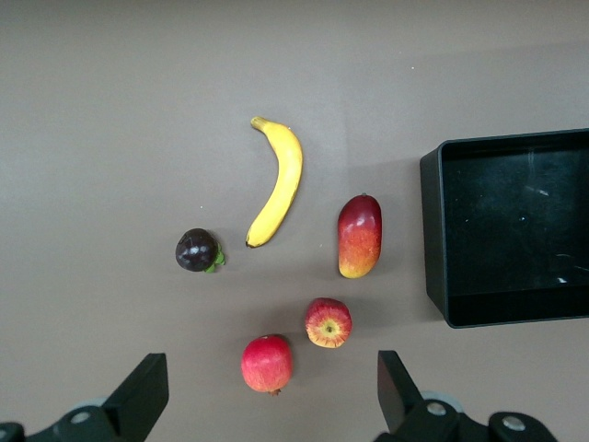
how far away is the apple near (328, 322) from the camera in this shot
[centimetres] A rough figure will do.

About 50 centimetres.

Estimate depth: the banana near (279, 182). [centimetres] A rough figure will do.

About 51 centimetres.

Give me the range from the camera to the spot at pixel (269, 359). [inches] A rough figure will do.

About 20 inches.

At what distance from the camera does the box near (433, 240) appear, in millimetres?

About 492 millimetres.

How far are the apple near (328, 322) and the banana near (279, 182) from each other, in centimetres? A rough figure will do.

About 21 centimetres.

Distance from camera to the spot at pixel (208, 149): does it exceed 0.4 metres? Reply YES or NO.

YES.

